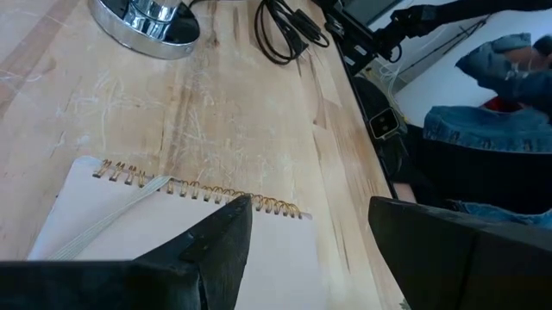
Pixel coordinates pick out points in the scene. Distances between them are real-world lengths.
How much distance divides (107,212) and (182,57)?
144mm

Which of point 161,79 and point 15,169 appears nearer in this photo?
point 15,169

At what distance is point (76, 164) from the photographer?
143 millimetres

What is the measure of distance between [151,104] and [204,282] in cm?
16.1

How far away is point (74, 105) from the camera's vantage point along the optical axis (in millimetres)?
159

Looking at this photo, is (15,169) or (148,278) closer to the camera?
(148,278)

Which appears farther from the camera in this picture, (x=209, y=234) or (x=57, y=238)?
(x=57, y=238)

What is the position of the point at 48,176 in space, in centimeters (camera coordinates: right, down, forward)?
(-11.2, 0.9, 13.5)

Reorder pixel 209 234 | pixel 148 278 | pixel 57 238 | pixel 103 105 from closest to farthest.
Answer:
pixel 148 278 < pixel 209 234 < pixel 57 238 < pixel 103 105

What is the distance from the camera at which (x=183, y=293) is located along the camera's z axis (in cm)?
4.9

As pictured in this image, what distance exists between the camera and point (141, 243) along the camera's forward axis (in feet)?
0.46

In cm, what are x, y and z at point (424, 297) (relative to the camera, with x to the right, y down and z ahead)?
(3.8, 3.7, 7.3)

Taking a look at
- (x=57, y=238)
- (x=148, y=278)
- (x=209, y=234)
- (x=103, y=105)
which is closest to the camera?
(x=148, y=278)

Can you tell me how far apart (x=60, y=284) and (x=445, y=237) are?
7.3 cm

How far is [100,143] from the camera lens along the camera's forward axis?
156 mm

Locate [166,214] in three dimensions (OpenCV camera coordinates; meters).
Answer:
(-0.063, 0.032, 0.155)

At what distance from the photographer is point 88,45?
18.4 centimetres

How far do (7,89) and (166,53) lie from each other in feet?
0.34

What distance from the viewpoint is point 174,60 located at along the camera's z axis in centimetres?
22.4

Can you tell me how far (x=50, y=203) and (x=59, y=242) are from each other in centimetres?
1.9

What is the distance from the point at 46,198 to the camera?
12.9 cm

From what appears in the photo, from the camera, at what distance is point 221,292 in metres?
0.07
